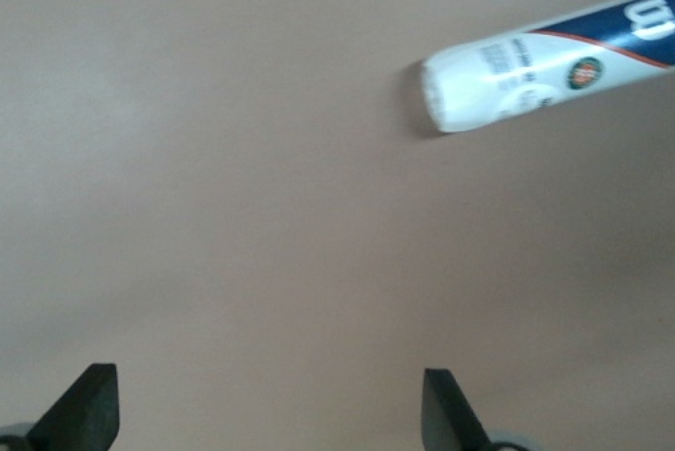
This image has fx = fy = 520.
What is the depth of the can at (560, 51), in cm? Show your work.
Physical size ≈ 6.9 cm
Endpoints: (551, 20), (575, 99)
Apparent size = √((575 − 551)² + (99 − 20)²) = 83 px
Depth = focal length × physical size ÷ apparent size = 520 × 6.9 ÷ 83 = 43.2 cm
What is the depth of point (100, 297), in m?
0.56
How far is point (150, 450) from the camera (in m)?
0.61
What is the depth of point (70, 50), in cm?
49.4
